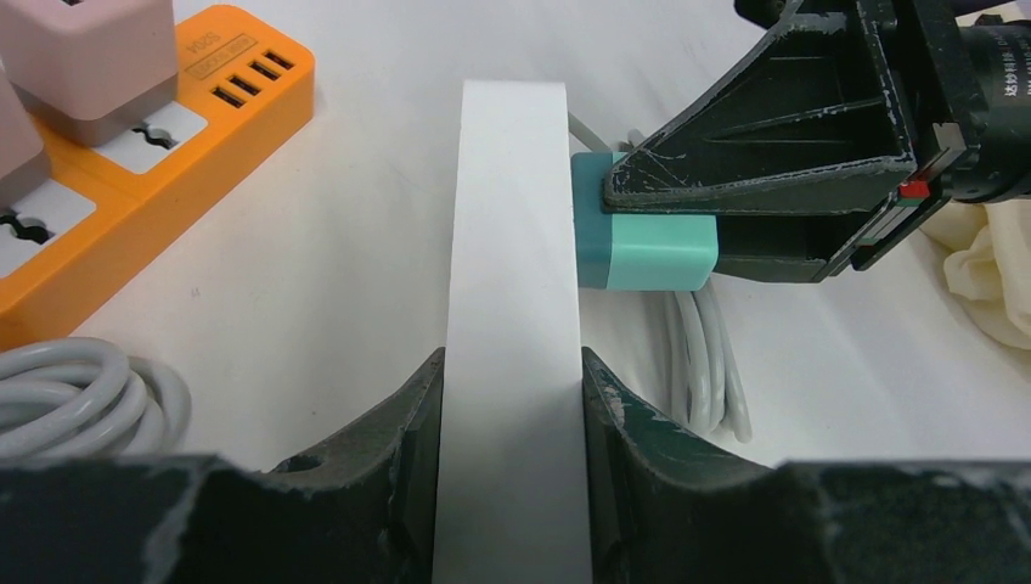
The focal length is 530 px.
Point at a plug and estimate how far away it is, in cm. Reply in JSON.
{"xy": [88, 49], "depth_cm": 14.4}
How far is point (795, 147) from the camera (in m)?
0.157
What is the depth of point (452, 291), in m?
0.121
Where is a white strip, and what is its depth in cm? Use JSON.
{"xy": [513, 532], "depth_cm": 10.1}
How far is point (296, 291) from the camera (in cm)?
20.5
